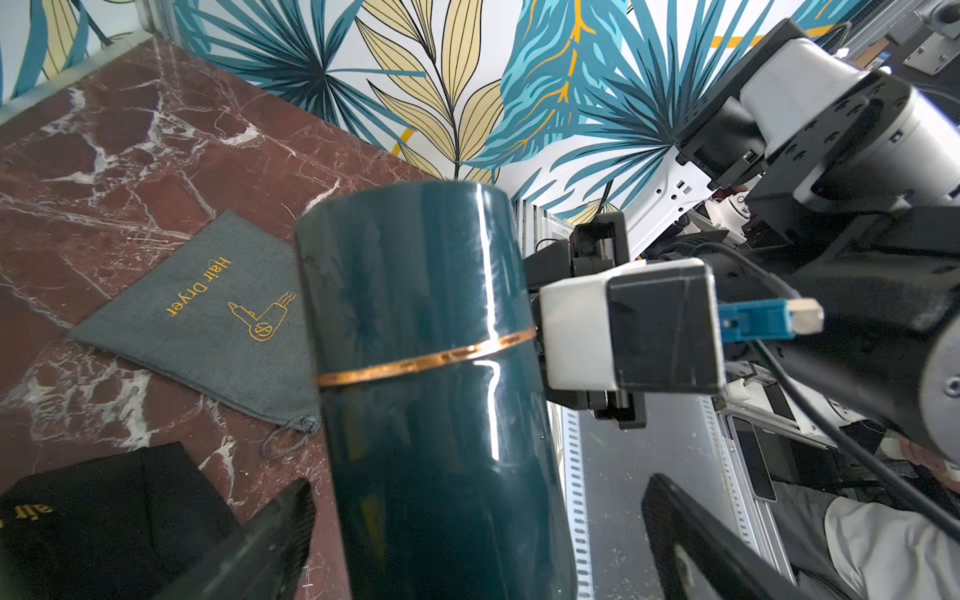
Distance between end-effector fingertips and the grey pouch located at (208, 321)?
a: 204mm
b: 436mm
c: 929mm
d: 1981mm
b
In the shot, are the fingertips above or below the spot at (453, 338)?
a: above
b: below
b
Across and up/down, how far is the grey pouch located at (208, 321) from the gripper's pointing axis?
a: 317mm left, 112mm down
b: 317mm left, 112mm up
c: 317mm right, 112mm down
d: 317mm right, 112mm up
a
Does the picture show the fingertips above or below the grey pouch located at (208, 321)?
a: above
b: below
b
